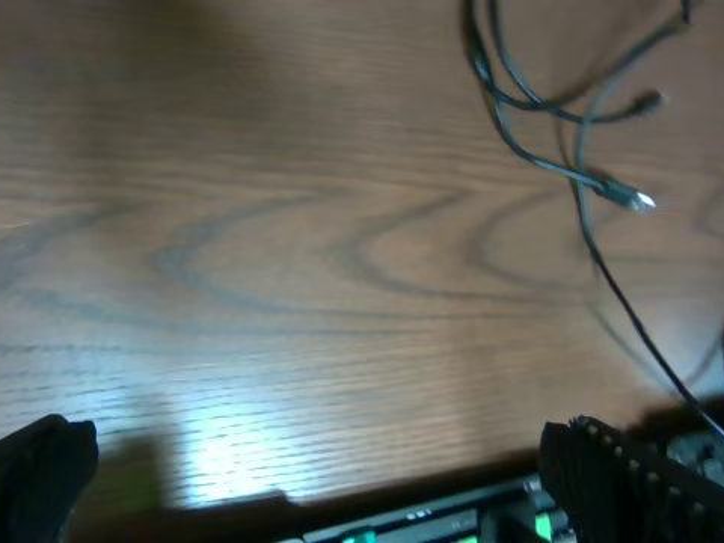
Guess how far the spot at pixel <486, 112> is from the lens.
It's roughly 0.359 m from the lens.
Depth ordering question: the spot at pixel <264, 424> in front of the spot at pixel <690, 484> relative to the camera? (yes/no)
No.
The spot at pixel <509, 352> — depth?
I'd estimate 0.375 m.
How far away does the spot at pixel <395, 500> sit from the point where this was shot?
I'd estimate 0.341 m.
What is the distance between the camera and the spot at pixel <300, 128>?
Maybe 0.304 m.
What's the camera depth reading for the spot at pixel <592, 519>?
The camera is 0.085 m from the spot at pixel <592, 519>.
